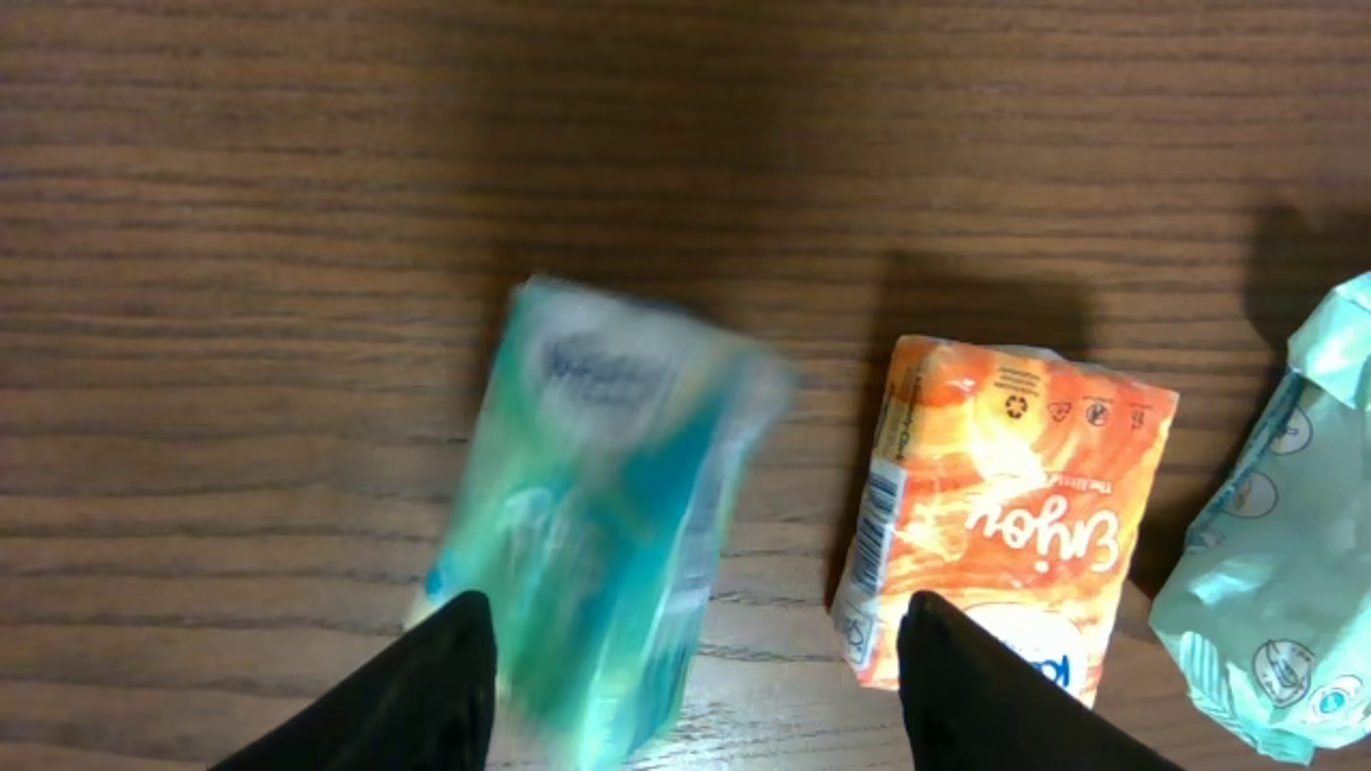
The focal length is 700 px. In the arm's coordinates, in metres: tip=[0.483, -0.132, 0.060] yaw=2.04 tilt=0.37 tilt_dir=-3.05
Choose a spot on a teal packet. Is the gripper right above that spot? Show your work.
Teal packet: at (1264, 600)
Going straight down, the gripper lands at: (664, 568)
Offset right in the image ≈ 0.132 m
Offset up in the image ≈ -0.018 m
Image right, in the arm's axes = (cos(yaw), sin(yaw)) = (cos(2.04), sin(2.04)) = (-0.452, 0.892)
Image up, in the arm's axes = (-sin(yaw), cos(yaw)) = (-0.892, -0.452)
Move = offset right · image right + offset up · image up = 0.132 · (-0.452, 0.892) + (-0.018) · (-0.892, -0.452) = (-0.044, 0.126) m
New position = tip + move = (0.483, -0.132) + (-0.044, 0.126) = (0.439, -0.006) m
Distance to move = √((-0.044)² + 0.126²) = 0.133 m
Lined up (within 0.02 m)? 0.133 ≥ 0.02, so no
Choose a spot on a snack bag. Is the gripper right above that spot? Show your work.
Snack bag: at (1020, 437)
Going straight down, the gripper lands at: (664, 568)
Offset right in the image ≈ 0.069 m
Offset up in the image ≈ 0.020 m
Image right, in the arm's axes = (cos(yaw), sin(yaw)) = (cos(2.04), sin(2.04)) = (-0.452, 0.892)
Image up, in the arm's axes = (-sin(yaw), cos(yaw)) = (-0.892, -0.452)
Move = offset right · image right + offset up · image up = 0.069 · (-0.452, 0.892) + 0.020 · (-0.892, -0.452) = (-0.049, 0.053) m
New position = tip + move = (0.483, -0.132) + (-0.049, 0.053) = (0.434, -0.079) m
Distance to move = √((-0.049)² + 0.053²) = 0.072 m
Lined up (within 0.02 m)? 0.072 ≥ 0.02, so no
